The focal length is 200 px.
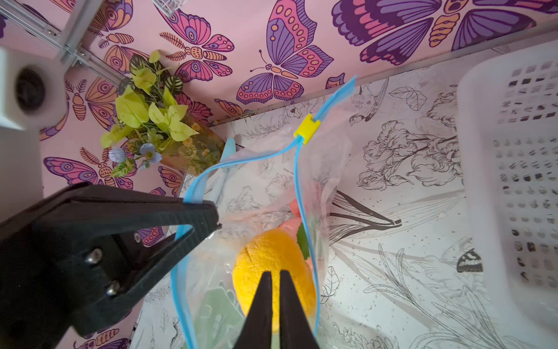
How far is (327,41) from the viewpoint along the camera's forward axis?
1.308 feet

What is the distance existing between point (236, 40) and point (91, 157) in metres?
0.514

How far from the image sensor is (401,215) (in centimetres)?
30.6

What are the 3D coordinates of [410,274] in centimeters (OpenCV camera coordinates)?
(19.3, 13.5, 27.6)

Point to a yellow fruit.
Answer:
(265,256)

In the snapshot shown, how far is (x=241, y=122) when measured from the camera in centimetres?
62.5

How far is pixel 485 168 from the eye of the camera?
0.642 feet

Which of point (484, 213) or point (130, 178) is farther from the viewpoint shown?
point (130, 178)

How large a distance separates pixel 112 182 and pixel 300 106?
1.964ft

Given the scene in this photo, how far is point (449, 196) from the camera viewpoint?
28.3cm

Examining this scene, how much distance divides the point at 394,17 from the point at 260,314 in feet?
1.500

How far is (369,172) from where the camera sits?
1.165 feet

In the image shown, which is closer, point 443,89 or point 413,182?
point 413,182

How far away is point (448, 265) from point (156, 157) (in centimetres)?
57.5

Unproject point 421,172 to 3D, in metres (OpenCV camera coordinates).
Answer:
(0.235, 0.001, 0.311)

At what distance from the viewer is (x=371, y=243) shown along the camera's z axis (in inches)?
12.40

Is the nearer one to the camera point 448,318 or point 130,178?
point 448,318

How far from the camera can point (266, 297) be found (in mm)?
76
